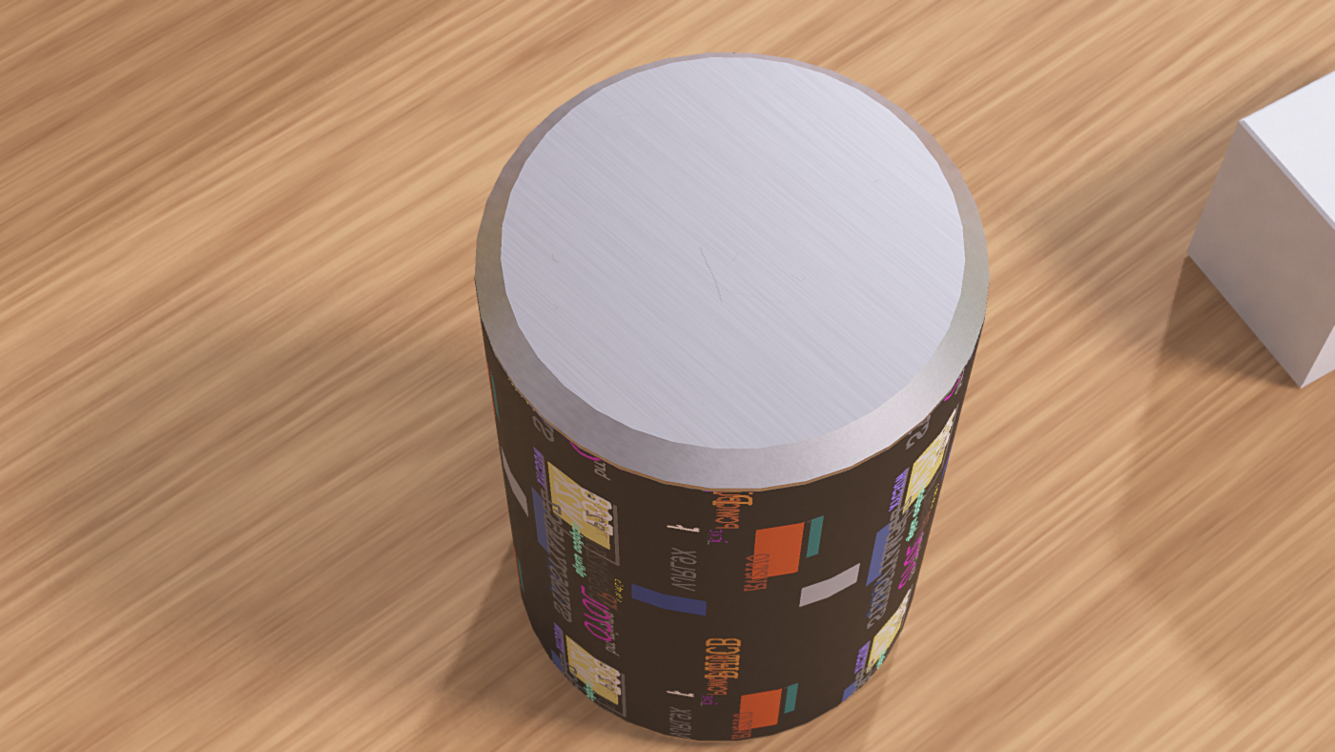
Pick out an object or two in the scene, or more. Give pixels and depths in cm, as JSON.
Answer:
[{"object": "can", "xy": [726, 383], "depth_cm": 29.2}]

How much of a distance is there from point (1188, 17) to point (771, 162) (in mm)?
187

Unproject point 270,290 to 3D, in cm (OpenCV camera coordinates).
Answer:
(-8.0, -1.7, 42.8)

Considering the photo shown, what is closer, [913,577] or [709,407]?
[709,407]

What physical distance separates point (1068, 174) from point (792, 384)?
0.169 meters

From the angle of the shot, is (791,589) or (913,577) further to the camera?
(913,577)

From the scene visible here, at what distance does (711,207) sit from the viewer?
0.306 m

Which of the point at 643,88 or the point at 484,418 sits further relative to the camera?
the point at 484,418

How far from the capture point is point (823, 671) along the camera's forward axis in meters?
0.359

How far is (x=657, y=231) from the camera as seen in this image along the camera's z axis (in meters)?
0.304

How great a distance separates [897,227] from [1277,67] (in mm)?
185

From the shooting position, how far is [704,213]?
30.5cm

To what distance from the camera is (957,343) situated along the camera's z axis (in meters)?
0.297

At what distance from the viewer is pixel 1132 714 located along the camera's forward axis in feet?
1.262

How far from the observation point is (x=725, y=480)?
0.288m

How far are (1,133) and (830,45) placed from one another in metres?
0.176

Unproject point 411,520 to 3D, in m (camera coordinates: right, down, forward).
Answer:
(-0.048, 0.027, 0.403)

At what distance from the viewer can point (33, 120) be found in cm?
44.8
